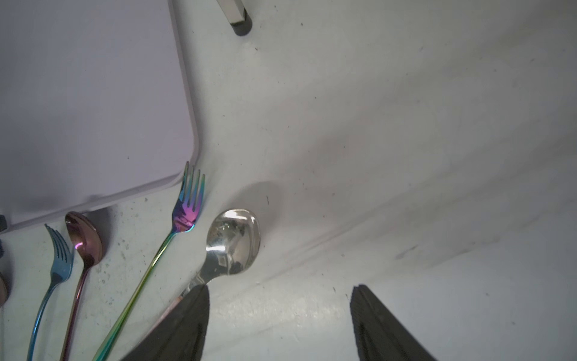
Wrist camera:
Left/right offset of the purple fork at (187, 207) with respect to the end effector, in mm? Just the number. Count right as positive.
-76
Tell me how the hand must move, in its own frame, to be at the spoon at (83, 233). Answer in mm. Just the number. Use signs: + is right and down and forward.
[-175, 29, 74]
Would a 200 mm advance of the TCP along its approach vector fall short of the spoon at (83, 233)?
no
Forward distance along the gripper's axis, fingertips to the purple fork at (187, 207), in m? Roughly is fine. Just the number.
0.07
